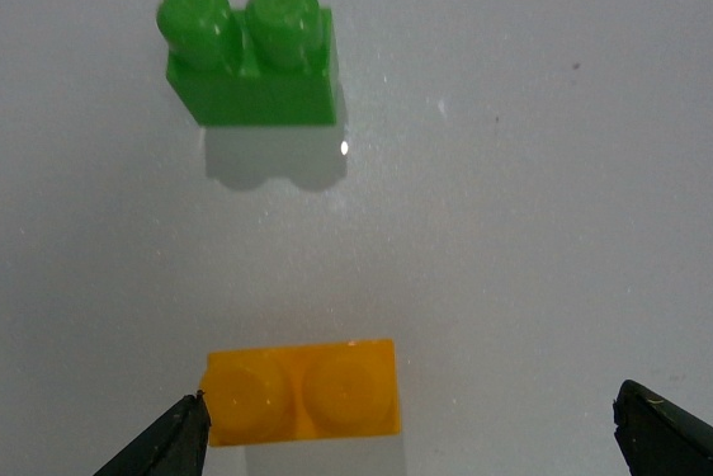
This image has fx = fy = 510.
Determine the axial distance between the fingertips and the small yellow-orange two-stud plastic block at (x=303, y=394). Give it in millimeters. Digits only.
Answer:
40
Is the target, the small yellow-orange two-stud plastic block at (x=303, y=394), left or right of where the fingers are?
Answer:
left
